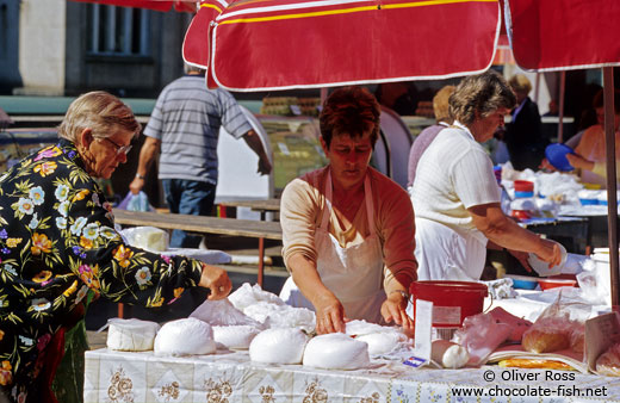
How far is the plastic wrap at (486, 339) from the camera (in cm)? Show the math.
Opposite edges: (506, 323), (467, 366)
Actual size ~ 19.5 cm
Apparent size = sqrt((506 - 467)**2 + (366 - 323)**2) = 58 px
Focal length ~ 1950 px
Distance = focal length * actual size / apparent size = 1950 * 19.5 / 58 = 655.6 cm
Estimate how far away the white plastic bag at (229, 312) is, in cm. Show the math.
Opposite edges: (189, 317), (253, 319)
Actual size ~ 23.3 cm
Apparent size = sqrt((253 - 189)**2 + (319 - 317)**2) = 64 px
Distance = focal length * actual size / apparent size = 1950 * 23.3 / 64 = 709.9 cm
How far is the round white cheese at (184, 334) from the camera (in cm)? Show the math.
Opposite edges: (153, 346), (215, 344)
Actual size ~ 21.2 cm
Apparent size = sqrt((215 - 153)**2 + (346 - 344)**2) = 62 px
Distance = focal length * actual size / apparent size = 1950 * 21.2 / 62 = 666.8 cm
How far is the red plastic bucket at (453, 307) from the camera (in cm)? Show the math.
Opposite edges: (410, 294), (487, 294)
Actual size ~ 27.0 cm
Apparent size = 487 - 410 = 77 px
Distance = focal length * actual size / apparent size = 1950 * 27.0 / 77 = 683.8 cm
